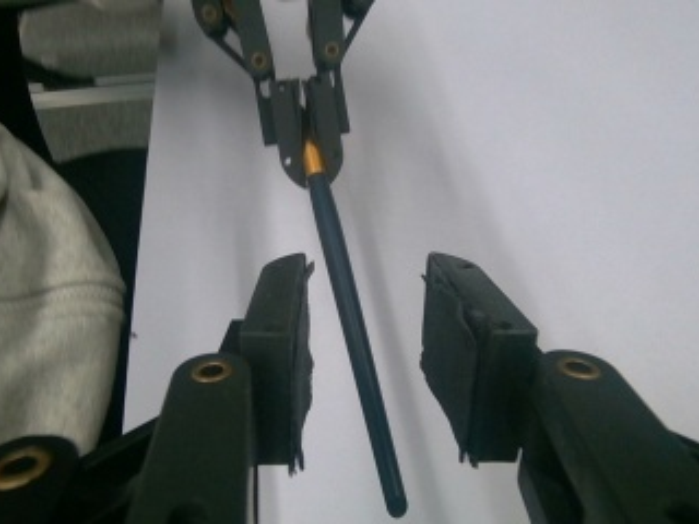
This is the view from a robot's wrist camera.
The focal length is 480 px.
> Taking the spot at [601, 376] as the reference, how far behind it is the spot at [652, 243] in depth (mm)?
178 millimeters
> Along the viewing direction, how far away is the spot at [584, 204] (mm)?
258 millimeters
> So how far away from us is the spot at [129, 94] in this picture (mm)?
1206 millimeters
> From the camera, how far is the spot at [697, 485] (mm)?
51 millimeters
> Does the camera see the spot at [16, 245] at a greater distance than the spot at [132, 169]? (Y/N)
N
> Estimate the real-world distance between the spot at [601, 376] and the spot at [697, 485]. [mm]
19 millimeters
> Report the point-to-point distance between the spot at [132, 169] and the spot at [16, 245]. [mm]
143 millimeters
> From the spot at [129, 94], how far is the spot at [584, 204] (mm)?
1246 millimeters
